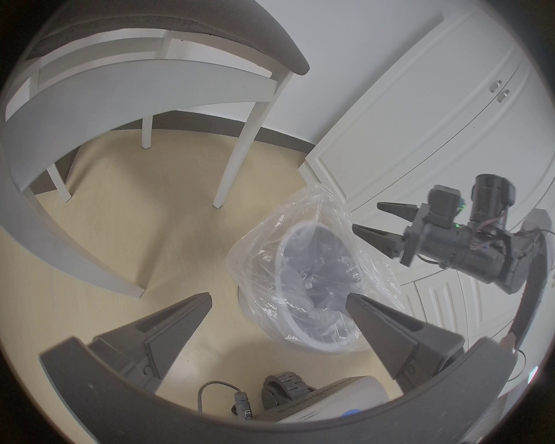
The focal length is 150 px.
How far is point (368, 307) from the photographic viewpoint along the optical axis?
0.07 metres

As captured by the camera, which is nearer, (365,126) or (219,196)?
(219,196)

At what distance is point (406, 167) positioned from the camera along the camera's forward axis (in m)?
0.44

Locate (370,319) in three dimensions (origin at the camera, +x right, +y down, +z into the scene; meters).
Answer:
(0.049, 0.051, 0.061)

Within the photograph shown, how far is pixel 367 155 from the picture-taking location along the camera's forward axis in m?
0.55

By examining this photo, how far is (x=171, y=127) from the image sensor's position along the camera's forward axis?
19.37 inches

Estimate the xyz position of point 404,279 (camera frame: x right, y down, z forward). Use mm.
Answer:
(539, 240, 486)

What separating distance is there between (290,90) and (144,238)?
832 mm

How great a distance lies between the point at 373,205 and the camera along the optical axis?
0.57 metres

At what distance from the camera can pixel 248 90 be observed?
14.4 centimetres

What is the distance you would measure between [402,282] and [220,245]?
72.9 centimetres

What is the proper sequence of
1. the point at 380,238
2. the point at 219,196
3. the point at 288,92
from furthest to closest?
the point at 288,92 > the point at 219,196 > the point at 380,238

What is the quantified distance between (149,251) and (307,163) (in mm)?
827

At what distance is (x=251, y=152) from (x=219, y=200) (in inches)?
15.99

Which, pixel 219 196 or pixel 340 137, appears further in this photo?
pixel 340 137

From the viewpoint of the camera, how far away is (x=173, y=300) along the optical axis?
28.0cm

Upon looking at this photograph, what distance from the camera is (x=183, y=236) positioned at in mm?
365

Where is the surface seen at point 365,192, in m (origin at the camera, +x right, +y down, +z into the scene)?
(0.387, -0.134, 0.590)

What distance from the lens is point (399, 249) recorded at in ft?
0.50

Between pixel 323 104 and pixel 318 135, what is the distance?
25.9 cm

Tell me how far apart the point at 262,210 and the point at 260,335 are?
417mm

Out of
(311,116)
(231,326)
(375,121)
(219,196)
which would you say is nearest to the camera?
(231,326)

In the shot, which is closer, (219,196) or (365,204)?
(219,196)
